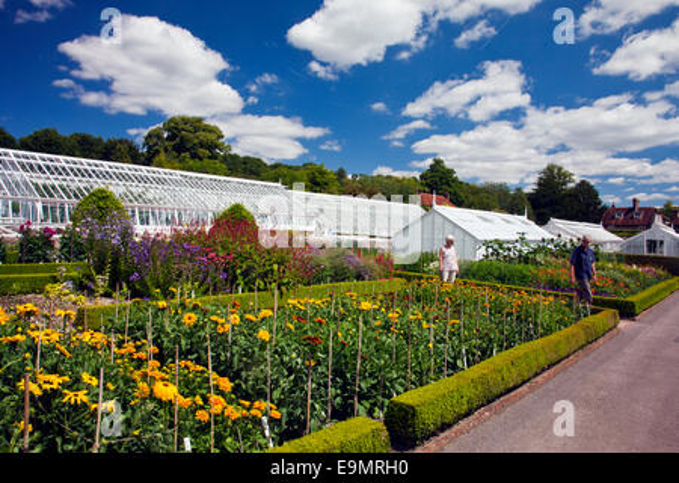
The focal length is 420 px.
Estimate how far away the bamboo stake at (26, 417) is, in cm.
202.1
